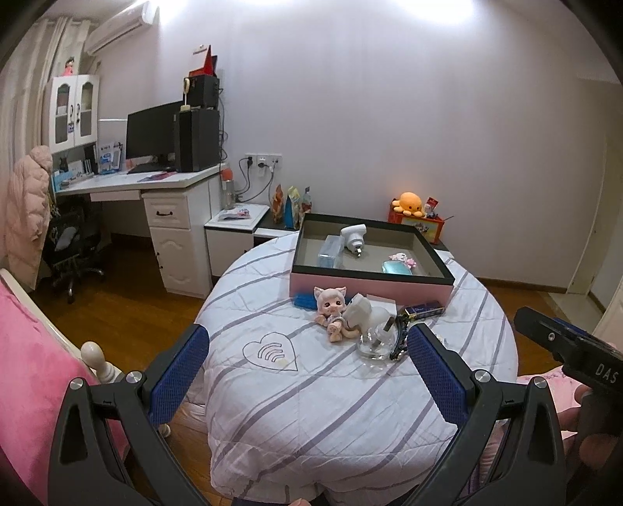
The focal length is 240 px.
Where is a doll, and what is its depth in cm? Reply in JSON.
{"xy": [331, 304], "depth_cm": 31.9}
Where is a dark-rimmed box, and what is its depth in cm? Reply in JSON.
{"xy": [431, 281], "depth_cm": 35.4}
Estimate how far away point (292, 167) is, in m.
1.444
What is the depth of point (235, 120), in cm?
131.8
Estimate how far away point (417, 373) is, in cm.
25.4
